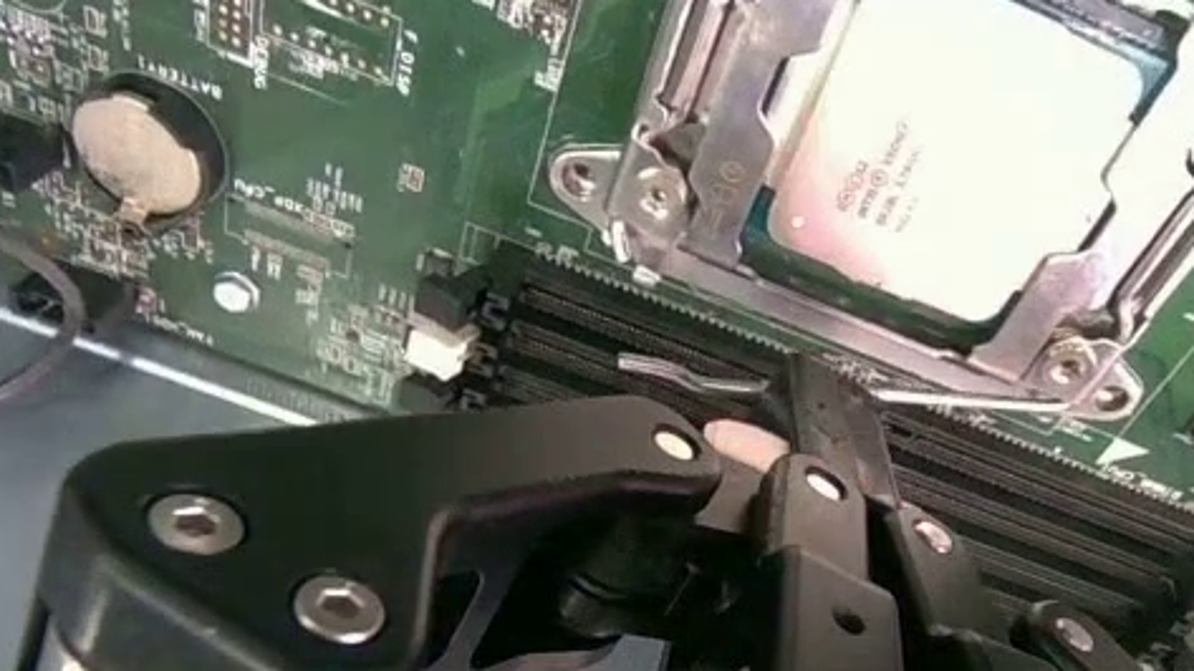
> open gripper how much for the cpu (centimetres)? No need to be exact. Leave out the unit.
4
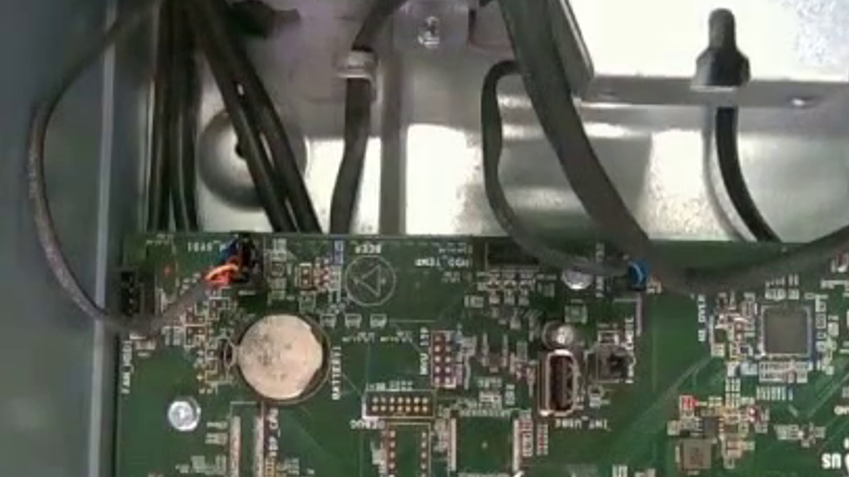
> open gripper how much for the round coin battery (centimetres)? No need to be exact. Leave out the unit.
2
